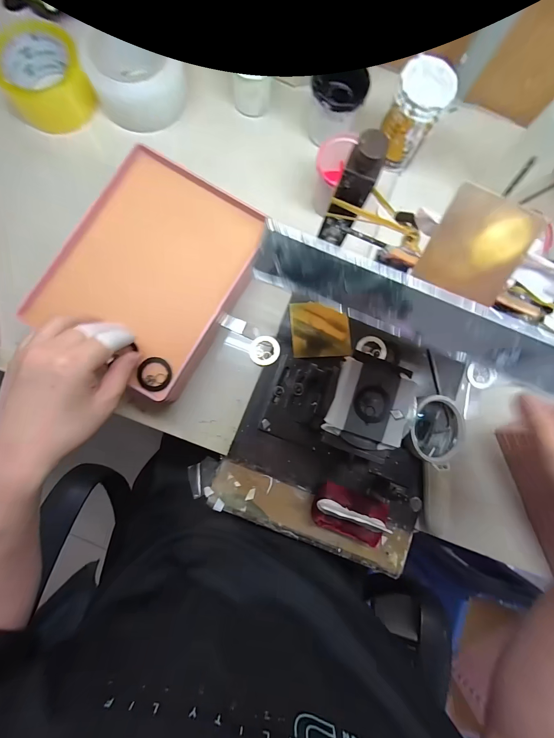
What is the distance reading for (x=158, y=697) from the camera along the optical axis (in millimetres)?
162

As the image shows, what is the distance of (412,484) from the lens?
0.374 m

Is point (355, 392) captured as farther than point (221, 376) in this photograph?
No

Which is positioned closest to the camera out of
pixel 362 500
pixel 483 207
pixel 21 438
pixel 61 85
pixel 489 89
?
pixel 21 438

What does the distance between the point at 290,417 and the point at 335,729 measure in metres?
0.252

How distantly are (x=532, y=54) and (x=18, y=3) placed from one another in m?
0.706

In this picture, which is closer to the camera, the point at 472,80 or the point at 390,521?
the point at 390,521

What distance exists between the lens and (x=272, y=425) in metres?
0.365

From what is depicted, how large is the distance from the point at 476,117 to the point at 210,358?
520mm

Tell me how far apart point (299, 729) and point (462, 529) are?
288 millimetres

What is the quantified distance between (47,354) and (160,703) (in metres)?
0.240

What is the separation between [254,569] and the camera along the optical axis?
0.306 meters

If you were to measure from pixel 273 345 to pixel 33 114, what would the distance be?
429 mm

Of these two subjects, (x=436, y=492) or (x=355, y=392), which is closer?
(x=355, y=392)

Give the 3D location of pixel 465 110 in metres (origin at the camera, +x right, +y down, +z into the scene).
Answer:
(0.275, -0.375, 0.476)

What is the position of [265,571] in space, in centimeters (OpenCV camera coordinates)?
(-1.3, 21.5, 30.1)

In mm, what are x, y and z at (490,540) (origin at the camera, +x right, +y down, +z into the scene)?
(252, 207, 356)

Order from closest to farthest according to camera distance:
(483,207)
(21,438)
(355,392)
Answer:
(21,438), (483,207), (355,392)

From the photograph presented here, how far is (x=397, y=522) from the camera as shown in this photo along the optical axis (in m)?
0.367

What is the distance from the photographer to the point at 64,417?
0.223 metres

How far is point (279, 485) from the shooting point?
0.360 m

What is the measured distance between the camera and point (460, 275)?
245 millimetres

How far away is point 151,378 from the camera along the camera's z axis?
0.321m
